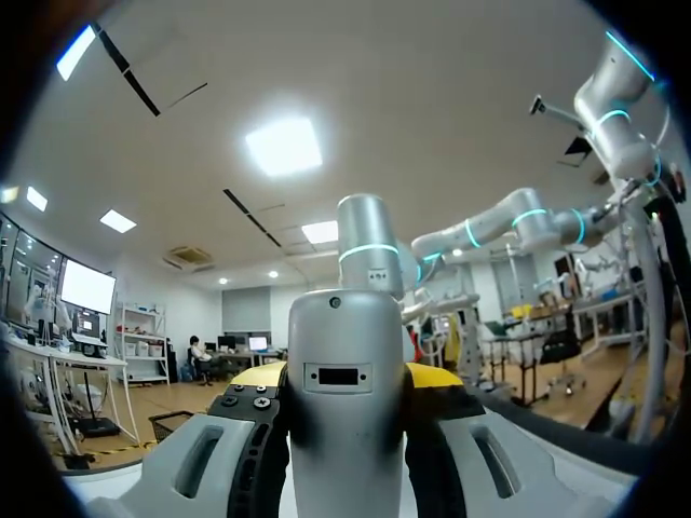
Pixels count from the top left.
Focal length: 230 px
i need the depth for the spot at (220, 251)
Answer in m. A rough figure will do.
Answer: Approx. 3.7 m
How far would I have to move to get from the spot at (471, 345) to the spot at (220, 251) in a straight line (m)? A rough figure will do.
Answer: Approx. 4.1 m
depth of the spot at (247, 144) relative to the spot at (424, 87), how much more
Answer in m. A rough figure will do.
Answer: Approx. 0.3 m
Judging from the image, how far is the spot at (232, 277) from the spot at (247, 144) (m)? A rough figure will do.
Answer: Approx. 3.9 m
i need the depth for the spot at (471, 345)
Answer in m. A rough figure will do.
Answer: Approx. 2.0 m
